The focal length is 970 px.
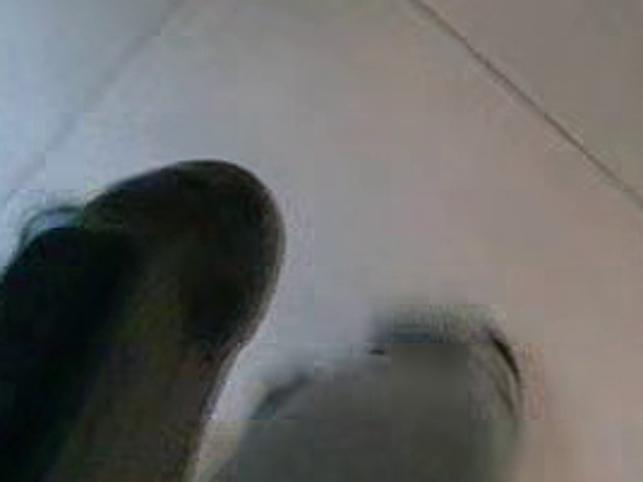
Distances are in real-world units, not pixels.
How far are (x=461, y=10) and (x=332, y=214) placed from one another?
151 millimetres

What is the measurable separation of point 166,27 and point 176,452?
569mm

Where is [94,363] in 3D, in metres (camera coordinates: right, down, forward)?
(-0.014, 0.008, 0.067)

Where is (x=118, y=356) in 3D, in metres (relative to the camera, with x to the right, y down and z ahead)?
(-0.013, 0.008, 0.069)

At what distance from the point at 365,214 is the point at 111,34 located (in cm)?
19.8

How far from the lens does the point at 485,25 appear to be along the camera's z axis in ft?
1.921

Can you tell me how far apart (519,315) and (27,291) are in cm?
55.0

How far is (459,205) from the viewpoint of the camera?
1.970ft

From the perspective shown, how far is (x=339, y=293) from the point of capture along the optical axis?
61.9cm

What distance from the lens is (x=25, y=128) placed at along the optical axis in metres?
0.648

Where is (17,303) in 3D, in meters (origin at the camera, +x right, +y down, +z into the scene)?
(-0.020, 0.004, 0.071)

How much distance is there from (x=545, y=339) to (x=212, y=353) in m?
0.533

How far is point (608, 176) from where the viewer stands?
1.912 feet

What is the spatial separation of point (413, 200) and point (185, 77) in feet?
0.536

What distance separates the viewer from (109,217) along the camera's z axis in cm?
8.1

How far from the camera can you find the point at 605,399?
1.959 feet

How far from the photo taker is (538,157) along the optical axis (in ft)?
1.932

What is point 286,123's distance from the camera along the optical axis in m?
0.616
